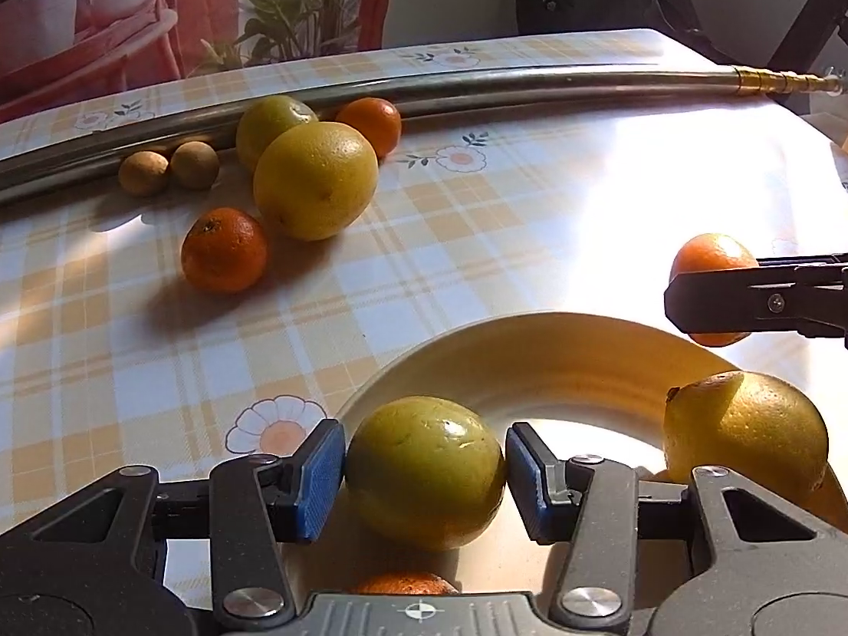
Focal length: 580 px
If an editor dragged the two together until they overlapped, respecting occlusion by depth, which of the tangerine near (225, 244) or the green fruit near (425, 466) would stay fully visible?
the green fruit
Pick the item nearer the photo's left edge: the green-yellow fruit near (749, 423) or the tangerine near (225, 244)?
the tangerine
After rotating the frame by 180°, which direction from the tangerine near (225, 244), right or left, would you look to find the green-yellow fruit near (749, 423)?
left
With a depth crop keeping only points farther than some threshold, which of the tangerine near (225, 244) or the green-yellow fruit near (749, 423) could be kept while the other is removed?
the tangerine
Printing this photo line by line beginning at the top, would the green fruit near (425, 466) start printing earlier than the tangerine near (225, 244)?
no
